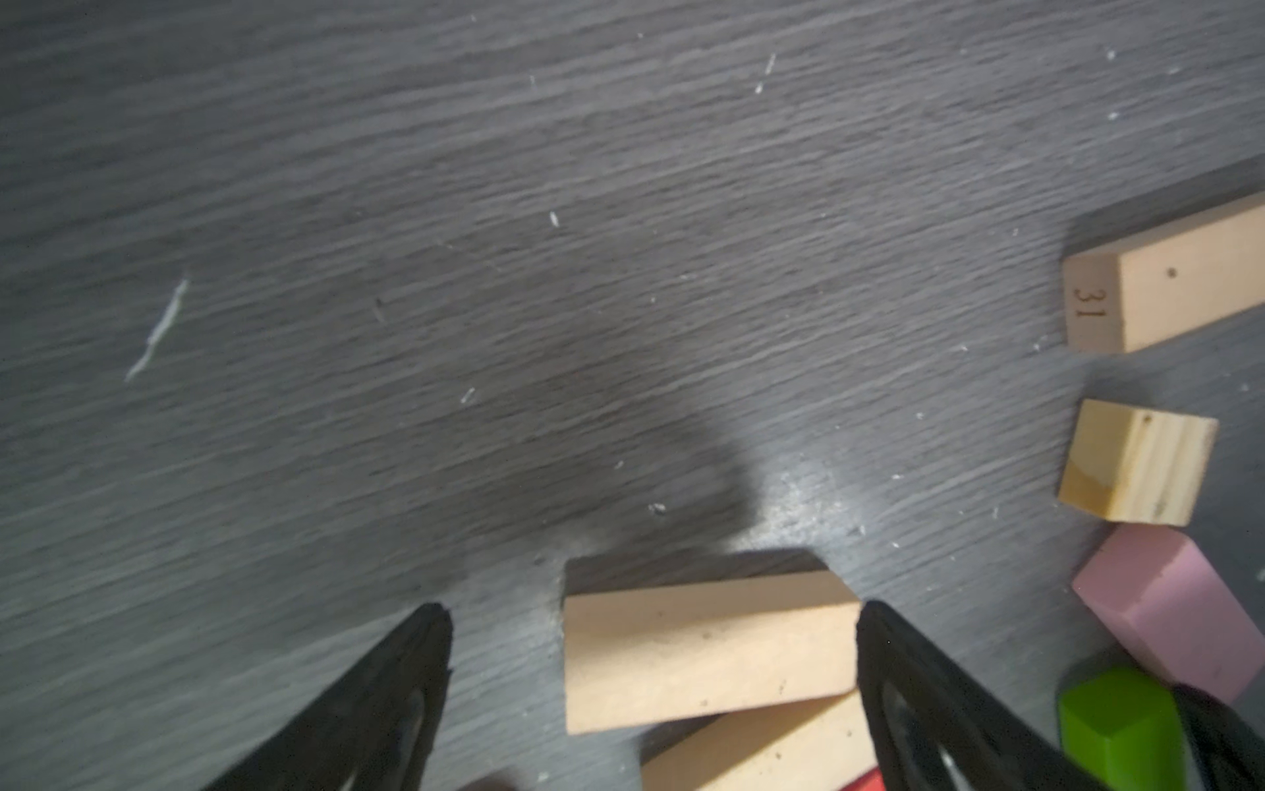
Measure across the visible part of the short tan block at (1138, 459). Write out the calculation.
Actual span: about 3.0 cm
Endpoints: (1122, 521), (1151, 409)
Apparent span = sqrt((1151 - 1122)^2 + (521 - 409)^2) = 116 px
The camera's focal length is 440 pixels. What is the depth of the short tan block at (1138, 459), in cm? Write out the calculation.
Distance = focal length * actual span / apparent span = 440 * 3.0 / 116 = 11.4 cm
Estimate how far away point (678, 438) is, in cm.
11.2
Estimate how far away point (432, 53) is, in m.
0.092
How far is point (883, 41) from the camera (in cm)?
10.7
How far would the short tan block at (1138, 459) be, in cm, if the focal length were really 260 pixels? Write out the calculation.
Distance = focal length * actual span / apparent span = 260 * 3.0 / 116 = 6.7 cm
